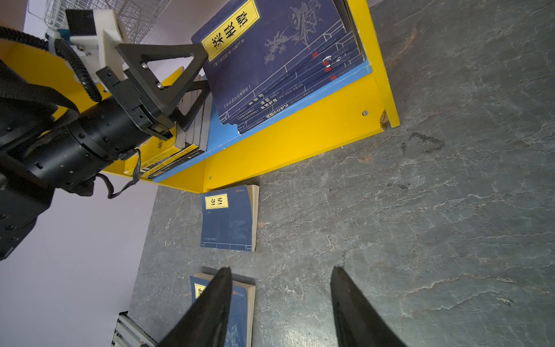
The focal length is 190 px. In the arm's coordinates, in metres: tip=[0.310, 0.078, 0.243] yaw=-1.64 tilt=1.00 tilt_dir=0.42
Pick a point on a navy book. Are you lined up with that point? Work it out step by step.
Navy book: at (230, 205)
Spot straight below the gripper: (378, 262)
Offset right in the image: about -0.297 m
Offset up in the image: about 0.104 m
Image right, in the arm's axes = (cos(yaw), sin(yaw)) = (cos(-1.64), sin(-1.64)) = (-0.069, -0.998)
Image up, in the arm's axes = (-sin(yaw), cos(yaw)) = (0.998, -0.069)
Move = offset right * image right + offset up * image up = -0.297 * (-0.069, -0.998) + 0.104 * (0.998, -0.069) = (0.124, 0.289) m
Target = tip + move = (0.310, 0.078) + (0.124, 0.289) = (0.434, 0.367) m
Length of the move = sqrt(0.124^2 + 0.289^2) = 0.314 m
Lined up (within 0.02 m)? 0.314 >= 0.02, so no
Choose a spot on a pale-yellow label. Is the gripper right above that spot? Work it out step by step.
Pale-yellow label: at (220, 39)
Spot straight below the gripper: (378, 262)
Offset right in the image: about -0.099 m
Offset up in the image: about 0.241 m
Image right, in the arm's axes = (cos(yaw), sin(yaw)) = (cos(-1.64), sin(-1.64)) = (-0.069, -0.998)
Image up, in the arm's axes = (-sin(yaw), cos(yaw)) = (0.998, -0.069)
Move = offset right * image right + offset up * image up = -0.099 * (-0.069, -0.998) + 0.241 * (0.998, -0.069) = (0.247, 0.082) m
Target = tip + move = (0.310, 0.078) + (0.247, 0.082) = (0.557, 0.160) m
Length of the move = sqrt(0.247^2 + 0.082^2) = 0.260 m
Lined up (within 0.02 m)? 0.260 >= 0.02, so no
